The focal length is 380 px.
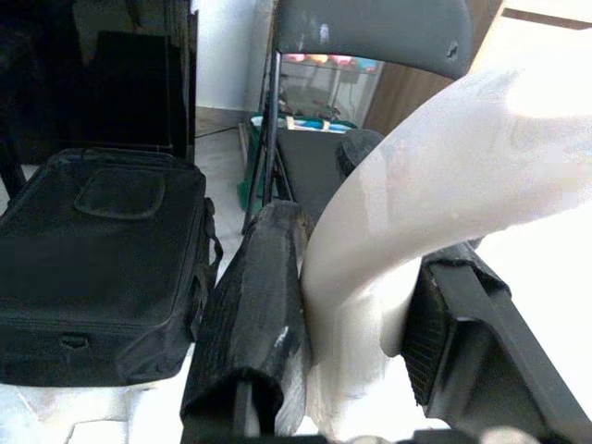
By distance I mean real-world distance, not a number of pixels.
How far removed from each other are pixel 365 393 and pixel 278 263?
3.4 centimetres

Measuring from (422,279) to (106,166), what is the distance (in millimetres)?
980

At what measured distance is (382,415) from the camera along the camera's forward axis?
3.09 inches

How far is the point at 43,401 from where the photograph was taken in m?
0.696

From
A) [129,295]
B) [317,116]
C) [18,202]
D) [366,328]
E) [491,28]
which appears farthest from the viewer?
[317,116]

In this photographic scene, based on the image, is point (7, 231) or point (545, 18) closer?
point (7, 231)

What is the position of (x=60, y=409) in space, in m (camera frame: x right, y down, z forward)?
(-0.443, 0.360, 0.693)

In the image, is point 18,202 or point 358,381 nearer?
point 358,381

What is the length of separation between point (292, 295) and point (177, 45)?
3.042ft

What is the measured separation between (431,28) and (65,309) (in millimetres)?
858

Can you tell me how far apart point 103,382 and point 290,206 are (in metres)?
0.792

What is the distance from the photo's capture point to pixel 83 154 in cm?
91.5

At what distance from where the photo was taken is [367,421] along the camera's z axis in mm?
80

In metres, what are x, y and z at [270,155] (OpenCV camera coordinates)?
(-0.051, -0.125, 0.743)

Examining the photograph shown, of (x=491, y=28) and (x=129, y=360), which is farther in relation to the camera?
(x=491, y=28)

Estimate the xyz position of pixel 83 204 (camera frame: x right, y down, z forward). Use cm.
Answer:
(-45.6, -2.9, 79.1)

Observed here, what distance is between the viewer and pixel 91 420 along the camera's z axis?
685 mm

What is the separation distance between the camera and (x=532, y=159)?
0.063m

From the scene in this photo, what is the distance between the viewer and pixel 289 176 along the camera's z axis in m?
0.711

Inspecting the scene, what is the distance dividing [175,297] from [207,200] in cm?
30.1

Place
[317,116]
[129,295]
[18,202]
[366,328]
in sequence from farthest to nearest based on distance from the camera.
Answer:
1. [317,116]
2. [18,202]
3. [129,295]
4. [366,328]

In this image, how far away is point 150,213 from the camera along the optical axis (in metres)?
0.800

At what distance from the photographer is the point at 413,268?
61mm
